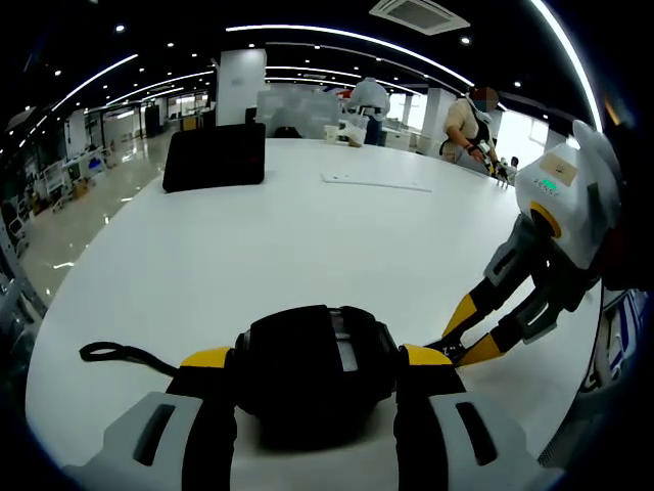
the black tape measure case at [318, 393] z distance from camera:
3 inches.
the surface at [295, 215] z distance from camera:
13 inches.
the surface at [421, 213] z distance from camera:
16 inches.
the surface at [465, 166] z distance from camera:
46 inches.
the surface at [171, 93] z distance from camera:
136 inches.
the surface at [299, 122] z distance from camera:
39 inches.
